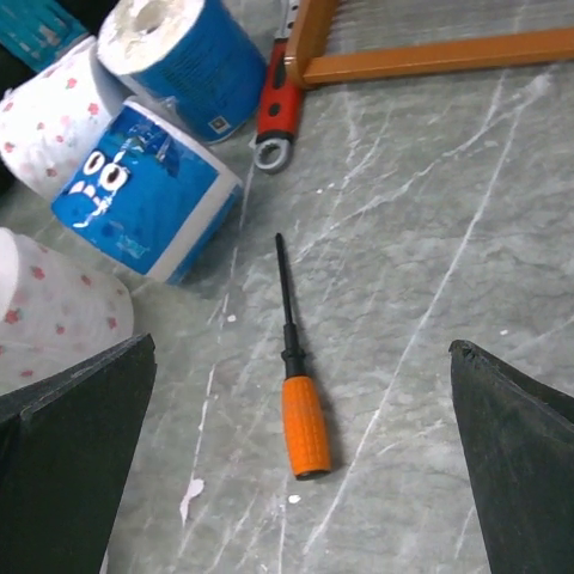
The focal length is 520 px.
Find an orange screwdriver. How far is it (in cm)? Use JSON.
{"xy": [299, 397], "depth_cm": 33.7}
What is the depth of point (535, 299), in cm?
31.7
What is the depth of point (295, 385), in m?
0.341
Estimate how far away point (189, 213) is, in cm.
37.9
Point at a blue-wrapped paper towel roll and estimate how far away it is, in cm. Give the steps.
Location: (151, 191)
Opposite edges: (89, 153), (208, 238)
Size in pixels = √((208 − 89)² + (238 − 153)²) = 146 px
Physical size ≈ 10.4 cm
Distance from the camera = focal length × physical size / size in pixels = 520 × 10.4 / 146 = 37.0 cm
